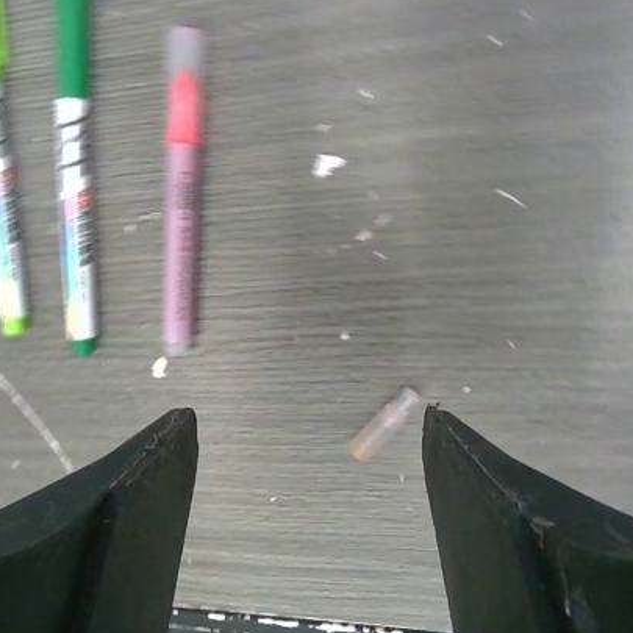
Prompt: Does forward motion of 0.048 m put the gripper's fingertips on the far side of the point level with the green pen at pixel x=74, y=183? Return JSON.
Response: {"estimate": false}

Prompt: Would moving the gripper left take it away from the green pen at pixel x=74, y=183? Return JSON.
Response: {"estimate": false}

